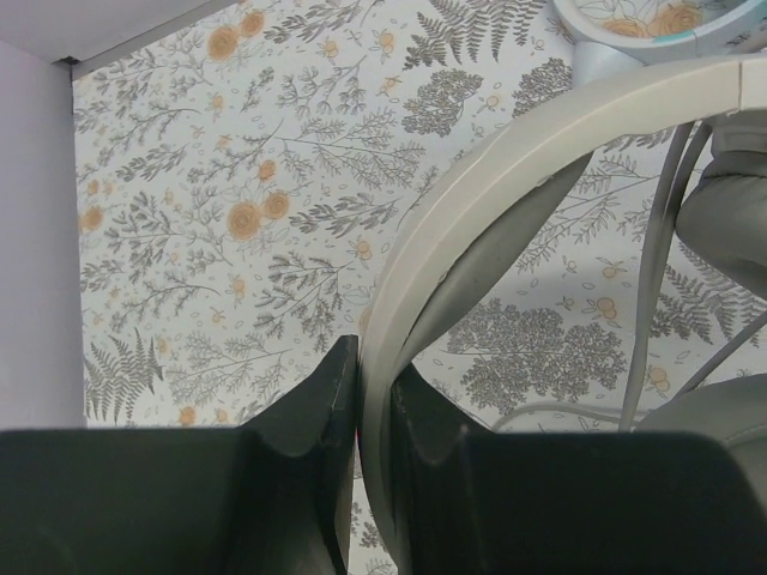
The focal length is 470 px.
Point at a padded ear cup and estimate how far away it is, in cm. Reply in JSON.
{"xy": [723, 216], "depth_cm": 12.4}
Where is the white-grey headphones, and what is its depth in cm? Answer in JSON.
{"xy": [485, 210], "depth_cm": 9.9}
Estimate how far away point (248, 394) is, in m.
0.459
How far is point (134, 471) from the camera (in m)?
0.032
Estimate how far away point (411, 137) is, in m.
0.415
